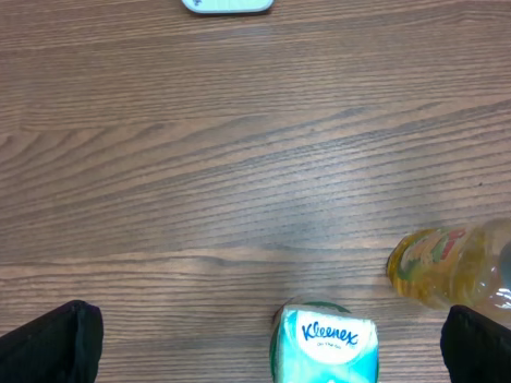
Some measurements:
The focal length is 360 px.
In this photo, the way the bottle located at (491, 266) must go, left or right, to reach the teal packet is left.
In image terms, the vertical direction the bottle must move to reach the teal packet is down.
